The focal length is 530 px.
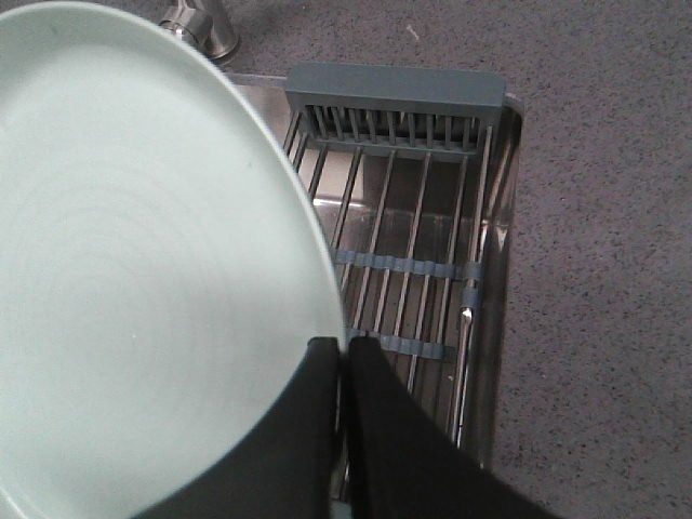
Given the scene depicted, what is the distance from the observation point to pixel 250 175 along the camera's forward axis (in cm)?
15.0

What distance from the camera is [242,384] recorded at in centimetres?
15.8

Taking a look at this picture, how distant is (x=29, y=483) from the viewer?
7.25 inches

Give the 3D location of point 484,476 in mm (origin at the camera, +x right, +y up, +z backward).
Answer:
(18, -30, -68)

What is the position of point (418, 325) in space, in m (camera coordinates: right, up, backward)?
(0.060, -0.068, -0.442)

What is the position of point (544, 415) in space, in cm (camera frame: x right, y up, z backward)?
(12.0, -10.4, -32.6)

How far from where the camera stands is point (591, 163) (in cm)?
40.3

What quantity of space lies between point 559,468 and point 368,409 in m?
0.275

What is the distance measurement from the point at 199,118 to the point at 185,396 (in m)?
0.084

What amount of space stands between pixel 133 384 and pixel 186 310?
3.2 centimetres

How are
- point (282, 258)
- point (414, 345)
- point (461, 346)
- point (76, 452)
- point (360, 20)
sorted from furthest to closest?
point (360, 20)
point (414, 345)
point (461, 346)
point (76, 452)
point (282, 258)

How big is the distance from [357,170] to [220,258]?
365 millimetres

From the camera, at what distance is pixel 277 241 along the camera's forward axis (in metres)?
0.150

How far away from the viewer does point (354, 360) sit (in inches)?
4.05

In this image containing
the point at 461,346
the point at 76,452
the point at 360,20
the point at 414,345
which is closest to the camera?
the point at 76,452

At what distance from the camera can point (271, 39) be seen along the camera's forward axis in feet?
1.713

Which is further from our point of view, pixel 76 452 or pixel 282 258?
pixel 76 452

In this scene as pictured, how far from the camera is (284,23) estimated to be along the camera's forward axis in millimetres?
530

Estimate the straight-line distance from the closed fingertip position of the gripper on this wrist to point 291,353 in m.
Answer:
0.034

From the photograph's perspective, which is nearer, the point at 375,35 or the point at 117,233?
the point at 117,233

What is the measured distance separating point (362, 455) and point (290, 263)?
0.245ft

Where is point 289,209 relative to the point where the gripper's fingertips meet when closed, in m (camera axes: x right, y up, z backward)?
(-0.016, 0.039, -0.026)

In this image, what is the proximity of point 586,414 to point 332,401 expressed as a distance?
28.5 cm

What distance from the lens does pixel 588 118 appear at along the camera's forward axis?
0.423m

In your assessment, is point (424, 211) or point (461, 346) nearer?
point (461, 346)

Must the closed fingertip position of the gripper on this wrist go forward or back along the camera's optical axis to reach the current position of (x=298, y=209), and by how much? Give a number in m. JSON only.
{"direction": "forward", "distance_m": 0.023}

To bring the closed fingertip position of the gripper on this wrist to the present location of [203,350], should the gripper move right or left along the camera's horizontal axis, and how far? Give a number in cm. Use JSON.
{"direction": "left", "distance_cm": 4.3}
